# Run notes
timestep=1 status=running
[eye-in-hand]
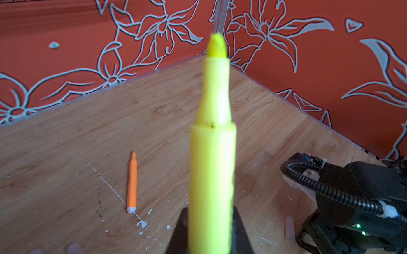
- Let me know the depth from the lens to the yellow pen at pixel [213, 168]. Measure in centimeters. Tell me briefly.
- Depth: 5.9cm.
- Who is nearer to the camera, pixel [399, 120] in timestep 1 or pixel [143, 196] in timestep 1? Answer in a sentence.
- That's pixel [143, 196] in timestep 1.
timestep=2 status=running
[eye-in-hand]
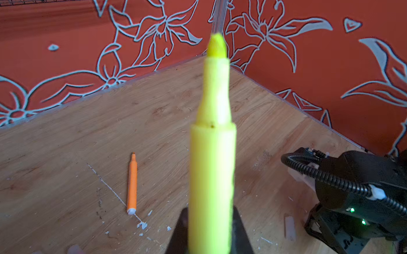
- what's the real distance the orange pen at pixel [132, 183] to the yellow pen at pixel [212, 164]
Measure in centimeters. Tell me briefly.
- Best guess: 37.1cm.
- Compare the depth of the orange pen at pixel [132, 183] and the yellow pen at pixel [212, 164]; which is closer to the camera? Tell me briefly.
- The yellow pen, by the look of it.
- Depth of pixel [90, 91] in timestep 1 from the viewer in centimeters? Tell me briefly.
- Looks like 57.5cm.
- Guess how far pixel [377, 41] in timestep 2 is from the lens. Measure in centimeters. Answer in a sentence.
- I'd say 49.0cm.
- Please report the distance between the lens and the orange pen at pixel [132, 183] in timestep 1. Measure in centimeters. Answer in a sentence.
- Its depth is about 38.9cm.
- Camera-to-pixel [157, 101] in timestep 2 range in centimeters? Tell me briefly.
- Approximately 56.9cm.
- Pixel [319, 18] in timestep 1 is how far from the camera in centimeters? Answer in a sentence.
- I'd say 55.1cm.
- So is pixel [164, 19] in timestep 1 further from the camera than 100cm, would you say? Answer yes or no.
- No.
